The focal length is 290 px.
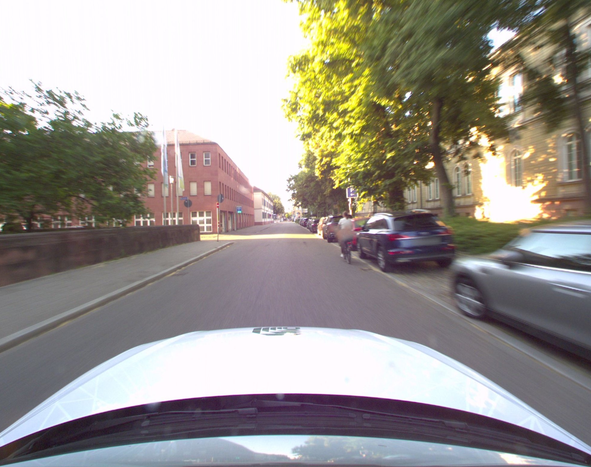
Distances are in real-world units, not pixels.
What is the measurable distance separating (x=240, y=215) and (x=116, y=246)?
3411 centimetres

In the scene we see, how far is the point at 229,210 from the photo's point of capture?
114ft

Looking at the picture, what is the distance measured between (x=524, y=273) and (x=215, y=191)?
92.8 feet

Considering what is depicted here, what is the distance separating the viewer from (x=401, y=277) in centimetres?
770

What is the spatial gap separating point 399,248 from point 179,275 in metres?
6.33

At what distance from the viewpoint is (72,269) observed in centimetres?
822

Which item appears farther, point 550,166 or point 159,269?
point 550,166

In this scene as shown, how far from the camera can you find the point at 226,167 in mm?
33659

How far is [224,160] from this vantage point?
32475mm

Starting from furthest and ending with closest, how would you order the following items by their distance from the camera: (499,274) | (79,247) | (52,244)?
(79,247) → (52,244) → (499,274)

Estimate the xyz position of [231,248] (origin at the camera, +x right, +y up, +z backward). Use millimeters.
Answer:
(-3630, -819, -16113)

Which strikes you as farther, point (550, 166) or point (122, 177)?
point (550, 166)

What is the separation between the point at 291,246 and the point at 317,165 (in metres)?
15.4

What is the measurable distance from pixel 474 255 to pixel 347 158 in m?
15.9

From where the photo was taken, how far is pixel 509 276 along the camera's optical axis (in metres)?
3.80

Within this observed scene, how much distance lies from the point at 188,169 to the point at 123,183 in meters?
19.9

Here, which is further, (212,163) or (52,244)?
(212,163)

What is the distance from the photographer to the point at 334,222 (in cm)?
1834

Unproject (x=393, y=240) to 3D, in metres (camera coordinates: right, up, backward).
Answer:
(2.56, -0.15, -7.98)

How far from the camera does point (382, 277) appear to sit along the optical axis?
783 centimetres

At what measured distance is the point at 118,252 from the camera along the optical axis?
10588 millimetres

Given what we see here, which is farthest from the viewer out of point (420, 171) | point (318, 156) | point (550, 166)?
point (318, 156)

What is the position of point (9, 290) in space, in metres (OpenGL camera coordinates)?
(-6.24, -1.22, -5.94)
